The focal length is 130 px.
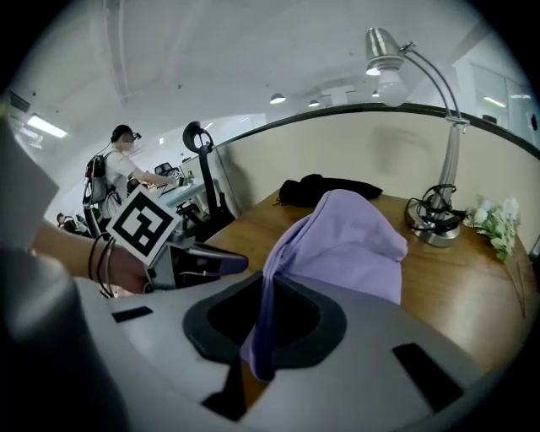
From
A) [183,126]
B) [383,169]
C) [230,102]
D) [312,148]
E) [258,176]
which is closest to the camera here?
[383,169]

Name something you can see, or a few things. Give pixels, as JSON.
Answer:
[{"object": "person", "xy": [118, 169]}]

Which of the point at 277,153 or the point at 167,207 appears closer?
the point at 167,207

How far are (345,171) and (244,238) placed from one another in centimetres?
39.3

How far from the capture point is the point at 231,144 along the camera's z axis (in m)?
0.733

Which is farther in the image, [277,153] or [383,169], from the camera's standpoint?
[277,153]

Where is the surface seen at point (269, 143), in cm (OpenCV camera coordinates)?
(0.1, -30.8, 54.4)

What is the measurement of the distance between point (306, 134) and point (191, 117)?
14.585 ft

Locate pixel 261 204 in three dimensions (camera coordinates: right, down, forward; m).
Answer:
(-0.028, -0.024, 0.472)

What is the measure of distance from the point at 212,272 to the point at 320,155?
1.542 ft

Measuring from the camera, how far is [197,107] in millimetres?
2923

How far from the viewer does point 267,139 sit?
21.30 inches

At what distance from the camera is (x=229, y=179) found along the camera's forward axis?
3.167 ft

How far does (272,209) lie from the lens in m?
0.425

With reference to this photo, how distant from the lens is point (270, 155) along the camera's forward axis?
0.577m

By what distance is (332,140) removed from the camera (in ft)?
1.198

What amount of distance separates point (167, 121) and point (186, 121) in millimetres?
594

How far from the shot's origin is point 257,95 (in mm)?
3731
